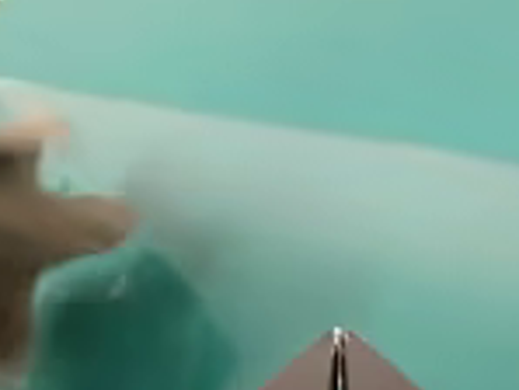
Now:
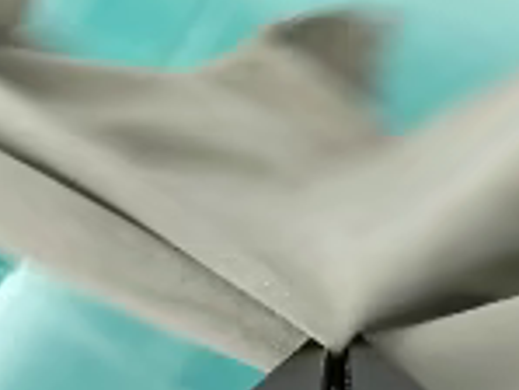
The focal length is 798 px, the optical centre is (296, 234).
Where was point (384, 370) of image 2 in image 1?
on the gripper
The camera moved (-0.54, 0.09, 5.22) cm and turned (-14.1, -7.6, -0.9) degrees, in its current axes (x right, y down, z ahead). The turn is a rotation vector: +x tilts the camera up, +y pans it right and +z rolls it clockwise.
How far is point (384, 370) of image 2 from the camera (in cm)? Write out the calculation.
Same point in image 1: it moves with the camera, so can't triangulate
Depth ≈ 14.5 cm
